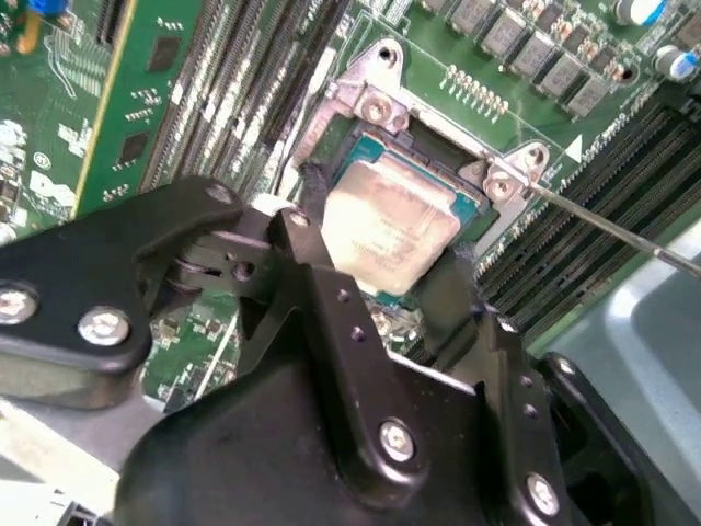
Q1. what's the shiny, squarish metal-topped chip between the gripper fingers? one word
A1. cpu

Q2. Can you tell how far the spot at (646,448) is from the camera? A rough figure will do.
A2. 13cm.

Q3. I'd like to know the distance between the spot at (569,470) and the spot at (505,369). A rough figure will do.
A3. 3cm.

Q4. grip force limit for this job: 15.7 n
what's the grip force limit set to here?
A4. the grip force limit is 15.7 n.

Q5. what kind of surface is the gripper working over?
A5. it's working over a green circuit board with lots of electronic parts on it.

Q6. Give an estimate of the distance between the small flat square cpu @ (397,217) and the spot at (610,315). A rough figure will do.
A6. 9cm.

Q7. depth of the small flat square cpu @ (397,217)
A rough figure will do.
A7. 14cm.

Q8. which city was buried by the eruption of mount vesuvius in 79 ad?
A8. pompeii was buried by the eruption, along with nearby towns like herculaneum.

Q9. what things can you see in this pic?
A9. there's a black gripper with silver screws, a cpu, a metal bracket, a thin metal rod, rows of long slots and a green circuit board.

